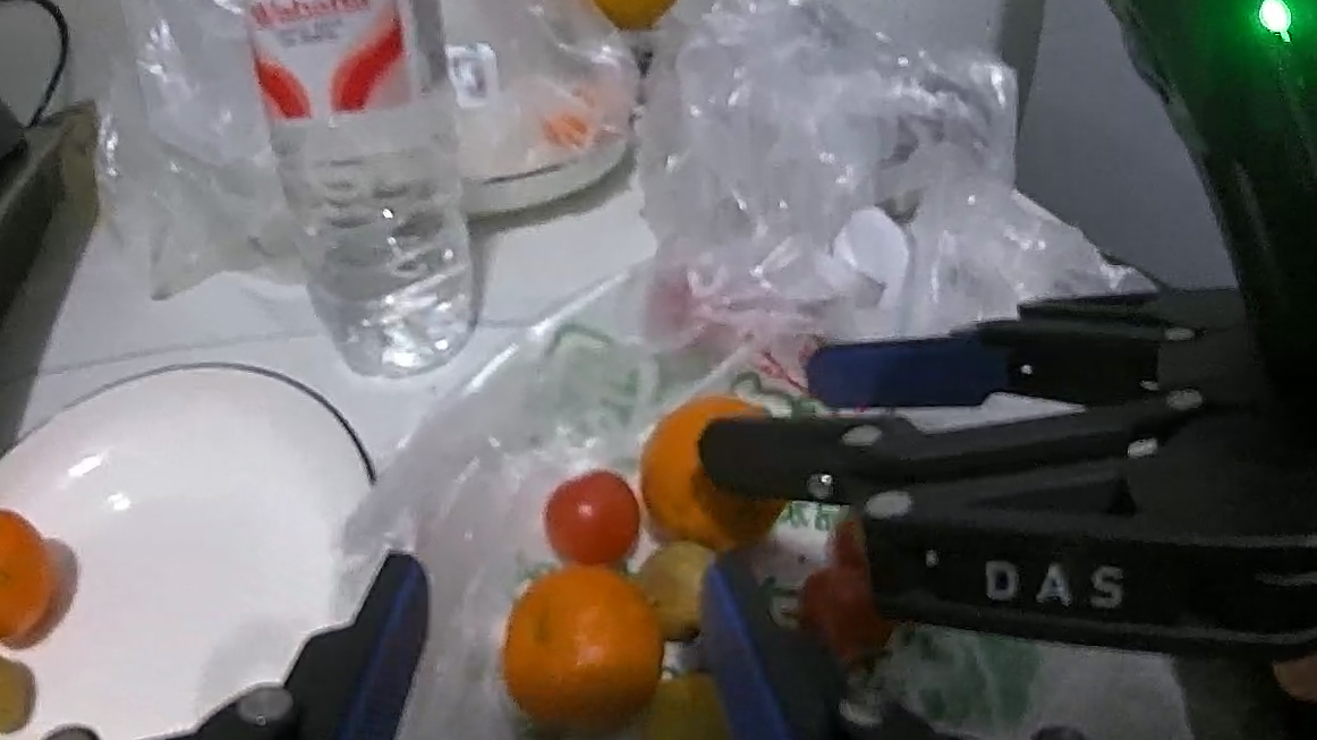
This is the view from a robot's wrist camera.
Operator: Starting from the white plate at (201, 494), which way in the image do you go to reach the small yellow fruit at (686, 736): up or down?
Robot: down
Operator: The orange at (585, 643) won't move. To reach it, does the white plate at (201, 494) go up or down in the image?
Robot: down
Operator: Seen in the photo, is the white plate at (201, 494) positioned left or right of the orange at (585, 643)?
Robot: left
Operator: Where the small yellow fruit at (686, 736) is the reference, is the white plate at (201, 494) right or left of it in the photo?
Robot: left
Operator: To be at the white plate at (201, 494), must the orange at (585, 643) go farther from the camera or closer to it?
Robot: farther
